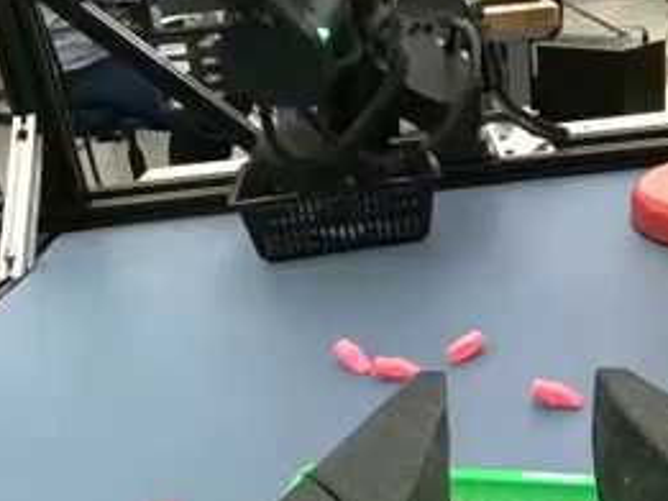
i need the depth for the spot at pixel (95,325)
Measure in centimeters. 58.1
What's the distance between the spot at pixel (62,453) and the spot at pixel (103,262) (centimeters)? 28.9
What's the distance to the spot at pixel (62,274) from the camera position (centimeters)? 68.7
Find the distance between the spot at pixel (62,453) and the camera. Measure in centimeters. 43.6
